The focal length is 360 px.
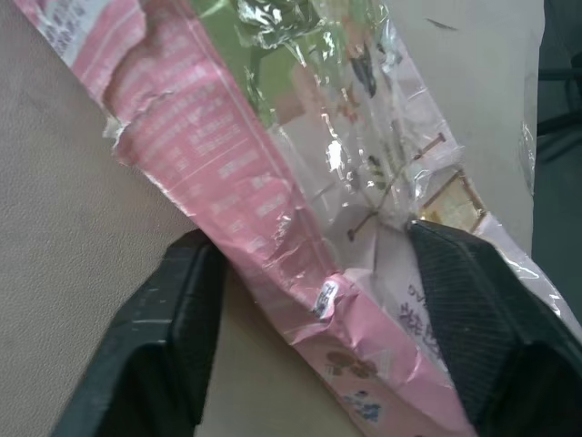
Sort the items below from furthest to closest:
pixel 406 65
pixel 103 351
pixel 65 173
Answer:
pixel 406 65 > pixel 65 173 > pixel 103 351

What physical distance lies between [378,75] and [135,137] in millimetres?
77

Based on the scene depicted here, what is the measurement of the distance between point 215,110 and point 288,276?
0.120 feet

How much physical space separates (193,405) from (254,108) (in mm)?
59

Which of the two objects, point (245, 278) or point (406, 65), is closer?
point (245, 278)

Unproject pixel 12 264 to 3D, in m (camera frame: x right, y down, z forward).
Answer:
(-0.058, 0.009, 0.074)

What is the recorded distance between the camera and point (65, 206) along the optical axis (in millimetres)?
81

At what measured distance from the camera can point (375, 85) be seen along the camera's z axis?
11.0cm

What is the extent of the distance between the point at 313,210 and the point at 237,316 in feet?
0.123

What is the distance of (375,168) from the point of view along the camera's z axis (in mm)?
99

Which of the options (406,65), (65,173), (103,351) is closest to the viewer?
(103,351)

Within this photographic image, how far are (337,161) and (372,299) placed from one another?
33 millimetres

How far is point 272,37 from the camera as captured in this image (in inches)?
3.05

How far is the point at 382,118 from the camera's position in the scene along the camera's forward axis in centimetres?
10.9

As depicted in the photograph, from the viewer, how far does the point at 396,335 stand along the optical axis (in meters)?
0.085

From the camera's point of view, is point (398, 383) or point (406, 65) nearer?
point (398, 383)

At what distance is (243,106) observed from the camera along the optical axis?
0.230 feet

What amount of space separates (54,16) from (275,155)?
51mm

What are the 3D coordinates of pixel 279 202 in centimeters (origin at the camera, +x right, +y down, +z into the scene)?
(-0.2, -0.4, 7.3)

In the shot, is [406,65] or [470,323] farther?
[406,65]

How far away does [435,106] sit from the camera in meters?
0.137

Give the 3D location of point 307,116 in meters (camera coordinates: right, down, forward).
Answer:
(0.004, -0.023, 0.081)

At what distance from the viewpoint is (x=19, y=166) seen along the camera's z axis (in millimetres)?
78
